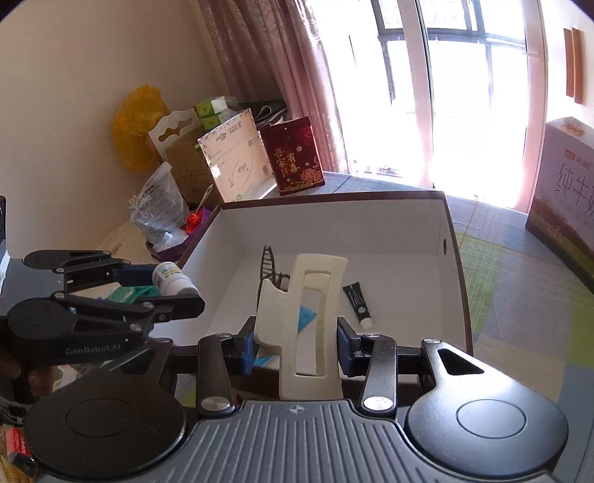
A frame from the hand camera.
**Find a patchwork mat. Give the pixel, then the depth in centimeters.**
column 520, row 282, 31 cm

**Find the small dark green tube. Give the pixel, then the depth in centimeters.**
column 357, row 300, 37 cm

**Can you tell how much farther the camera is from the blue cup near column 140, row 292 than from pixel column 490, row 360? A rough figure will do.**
I don't see the blue cup anywhere in the frame.

